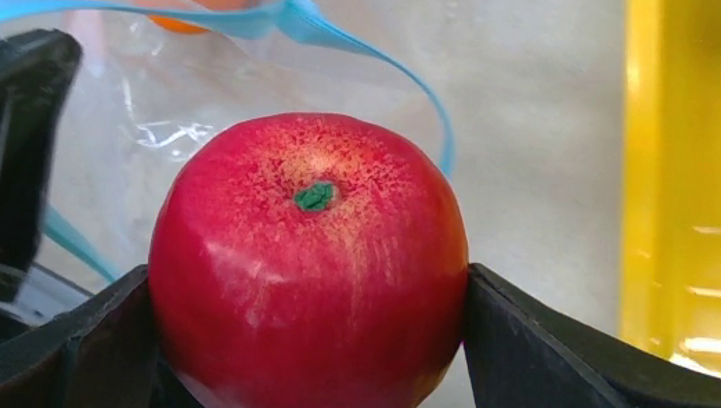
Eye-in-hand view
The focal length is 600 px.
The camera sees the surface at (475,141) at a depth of 319 millimetres.
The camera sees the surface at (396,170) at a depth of 126 millimetres.
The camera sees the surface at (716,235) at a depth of 268 millimetres.
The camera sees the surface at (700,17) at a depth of 259 millimetres.
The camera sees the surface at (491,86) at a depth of 311 millimetres.
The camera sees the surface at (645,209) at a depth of 226 millimetres.
